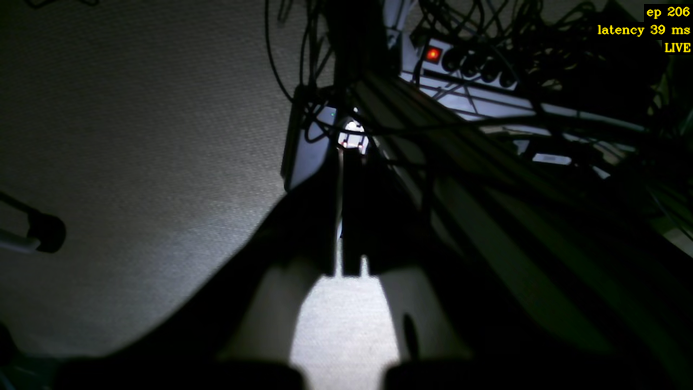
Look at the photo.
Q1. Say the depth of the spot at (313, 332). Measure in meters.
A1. ~0.936 m.

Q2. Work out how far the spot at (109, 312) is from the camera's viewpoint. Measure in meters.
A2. ~0.747 m.

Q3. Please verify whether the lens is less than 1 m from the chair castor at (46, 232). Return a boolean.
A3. True

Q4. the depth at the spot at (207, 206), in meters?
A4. ~0.642 m.

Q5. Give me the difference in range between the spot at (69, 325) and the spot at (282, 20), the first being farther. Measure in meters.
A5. ~0.259 m.

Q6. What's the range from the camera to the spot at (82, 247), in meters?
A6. ~0.642 m.

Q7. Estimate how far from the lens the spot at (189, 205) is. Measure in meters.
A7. ~0.633 m.

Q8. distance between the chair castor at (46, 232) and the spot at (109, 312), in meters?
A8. ~0.274 m.

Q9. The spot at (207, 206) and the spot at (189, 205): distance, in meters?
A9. ~0.034 m.

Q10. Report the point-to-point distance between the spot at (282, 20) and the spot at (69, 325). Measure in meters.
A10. ~0.918 m.

